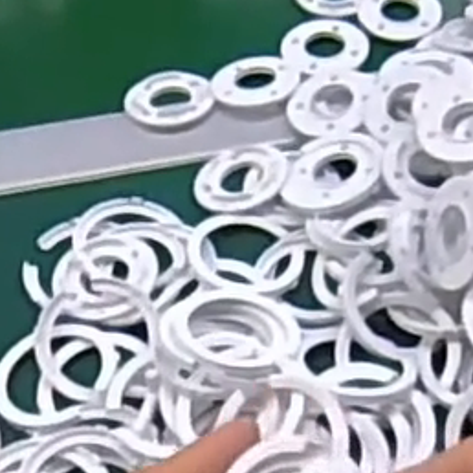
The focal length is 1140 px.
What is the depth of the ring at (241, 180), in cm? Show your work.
Edges: (193, 190), (288, 172)
Real size ≈ 4.5 cm
Size in pixels = √((288 - 193)² + (190 - 172)²) = 97 px
Distance from the camera = focal length × real size / size in pixels = 1140 × 4.5 / 97 = 52.9 cm
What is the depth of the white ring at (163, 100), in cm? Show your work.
Edges: (122, 107), (214, 96)
Real size ≈ 4.6 cm
Size in pixels = √((214 - 122)² + (107 - 96)²) = 93 px
Distance from the camera = focal length × real size / size in pixels = 1140 × 4.6 / 93 = 56.4 cm
